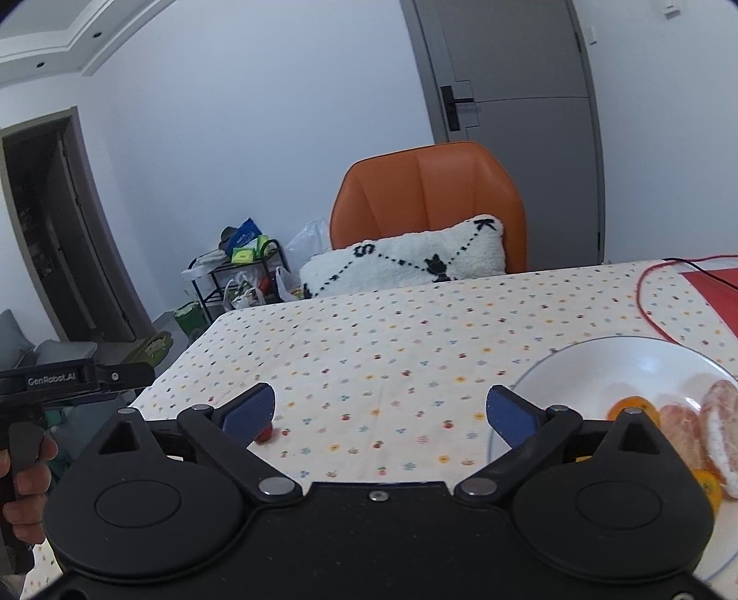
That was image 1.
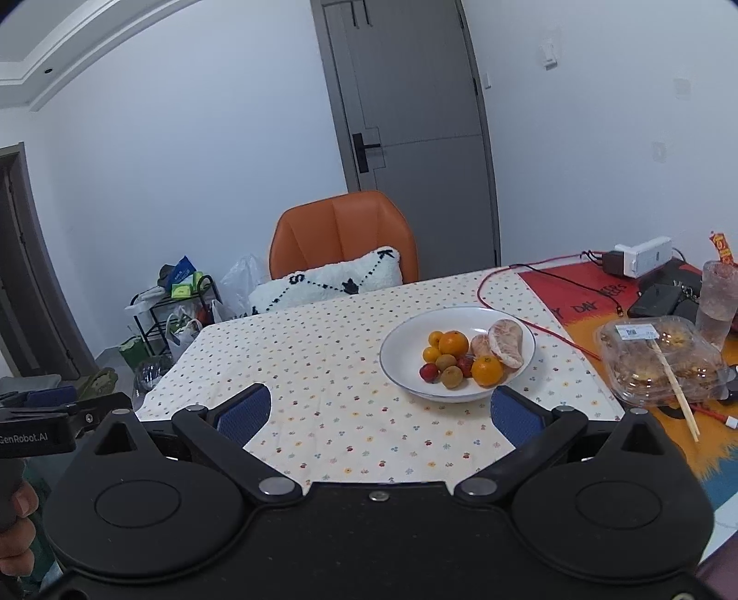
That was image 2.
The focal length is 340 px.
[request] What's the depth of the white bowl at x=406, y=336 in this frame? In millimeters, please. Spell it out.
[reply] Five hundred three millimetres.
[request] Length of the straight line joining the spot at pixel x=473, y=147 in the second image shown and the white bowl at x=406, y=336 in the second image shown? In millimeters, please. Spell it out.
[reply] One thousand seven hundred fifty-two millimetres.
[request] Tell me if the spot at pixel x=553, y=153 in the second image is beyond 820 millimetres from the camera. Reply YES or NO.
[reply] YES.
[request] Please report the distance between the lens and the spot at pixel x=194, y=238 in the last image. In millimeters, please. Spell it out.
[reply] One thousand nine hundred ninety-six millimetres.
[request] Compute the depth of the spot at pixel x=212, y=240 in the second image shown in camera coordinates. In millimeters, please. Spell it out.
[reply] Two thousand eleven millimetres.
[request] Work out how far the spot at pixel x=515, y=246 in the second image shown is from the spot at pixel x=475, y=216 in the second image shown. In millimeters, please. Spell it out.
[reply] Three hundred thirty-one millimetres.
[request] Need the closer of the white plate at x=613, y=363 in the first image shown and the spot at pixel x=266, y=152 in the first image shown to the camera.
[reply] The white plate at x=613, y=363 in the first image shown.
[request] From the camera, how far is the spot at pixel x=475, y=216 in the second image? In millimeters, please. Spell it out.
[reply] Two thousand thirty-eight millimetres.
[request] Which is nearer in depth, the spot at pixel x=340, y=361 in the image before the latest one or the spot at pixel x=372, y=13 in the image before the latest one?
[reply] The spot at pixel x=340, y=361 in the image before the latest one.
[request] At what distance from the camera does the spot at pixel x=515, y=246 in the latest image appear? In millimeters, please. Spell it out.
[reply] One thousand eight hundred sixty-one millimetres.
